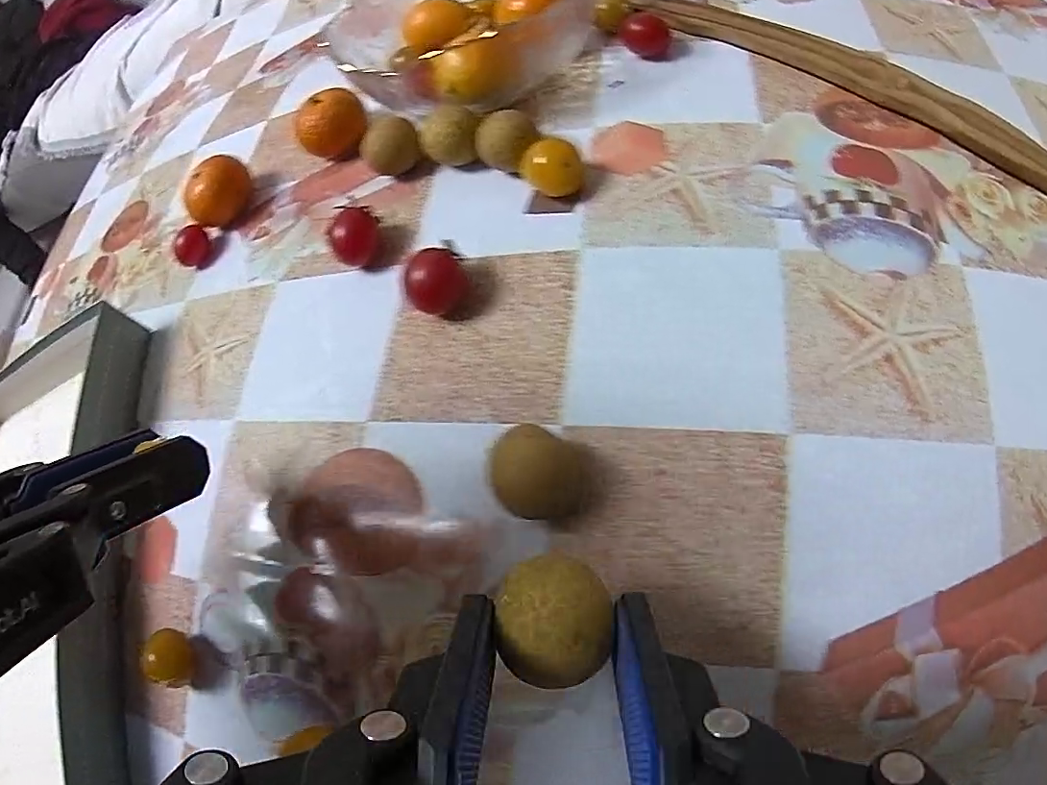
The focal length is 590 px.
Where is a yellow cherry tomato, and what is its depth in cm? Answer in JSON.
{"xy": [551, 166], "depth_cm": 18.5}
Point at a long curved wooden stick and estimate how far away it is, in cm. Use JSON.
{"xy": [855, 71], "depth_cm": 17.6}
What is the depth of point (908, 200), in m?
0.165
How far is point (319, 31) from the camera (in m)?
0.306
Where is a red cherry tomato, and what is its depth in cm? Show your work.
Position in the image: (433, 275)
Edges: (403, 281), (468, 281)
Size in the image = 468 - 403 = 65 px
Actual size: about 2.1 cm
Depth = focal length * actual size / size in the image = 590 * 2.1 / 65 = 19.1 cm
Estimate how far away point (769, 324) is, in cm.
16.5
